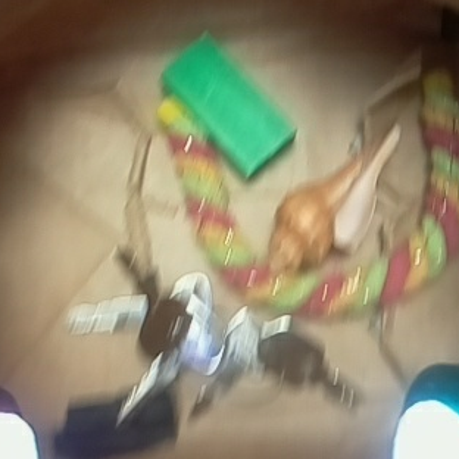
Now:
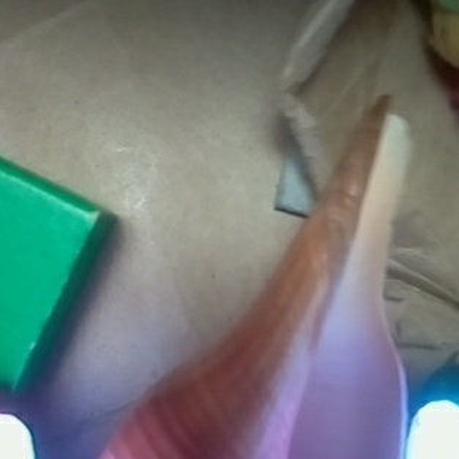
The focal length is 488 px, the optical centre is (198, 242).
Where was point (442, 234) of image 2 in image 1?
[401, 175]
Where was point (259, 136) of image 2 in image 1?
[352, 122]
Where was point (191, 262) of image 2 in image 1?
[314, 154]
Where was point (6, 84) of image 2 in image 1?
[275, 77]
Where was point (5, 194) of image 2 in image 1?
[266, 111]
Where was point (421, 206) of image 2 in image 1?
[398, 163]
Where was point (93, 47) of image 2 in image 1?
[307, 74]
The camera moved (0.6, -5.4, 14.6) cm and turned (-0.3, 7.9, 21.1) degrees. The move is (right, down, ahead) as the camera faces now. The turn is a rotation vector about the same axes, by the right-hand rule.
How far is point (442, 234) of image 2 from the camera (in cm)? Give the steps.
Same point in image 1: (401, 175)
Lens distortion: small
Without the rotation = (401, 175) rotated by (0.3, -7.9, -21.1) degrees = (292, 121)
Parallax in x = 292 - 442 = -150 px
Pixels from centre = 292 - 198 = 94 px
Depth = (focal length * move right - pixels from centre * move ahead) / parallax = (488 * 0.6 - 94 * 14.6) / (-150) = (292.8 - 1372.4) / (-150) = -1079.6 / (-150) = 7.2 cm
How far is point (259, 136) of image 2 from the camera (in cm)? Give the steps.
Same point in image 1: (352, 122)
Lens distortion: small
Without the rotation = (352, 122) rotated by (0.3, -7.9, -21.1) degrees = (230, 88)
Parallax in y = 88 - 136 = -48 px
Pixels from centre = 88 - 242 = -154 px
Depth = (focal length * move down - pixels from centre * move ahead) / parallax = (488 * (-5.4) - (-154) * 14.6) / (-48) = (-2635.2 - (-2248.4)) / (-48) = -386.8 / (-48) = 8.1 cm
